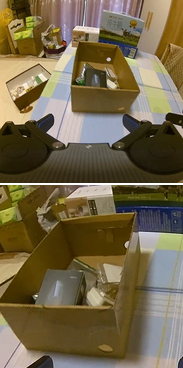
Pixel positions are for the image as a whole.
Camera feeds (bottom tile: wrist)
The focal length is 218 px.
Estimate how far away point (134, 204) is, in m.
0.62
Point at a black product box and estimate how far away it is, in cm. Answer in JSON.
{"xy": [61, 290], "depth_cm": 39.3}
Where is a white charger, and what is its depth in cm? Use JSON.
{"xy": [97, 296], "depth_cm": 40.4}
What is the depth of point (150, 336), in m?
0.40
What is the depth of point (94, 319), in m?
0.31
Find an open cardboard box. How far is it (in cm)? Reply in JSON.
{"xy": [69, 329], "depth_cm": 33.5}
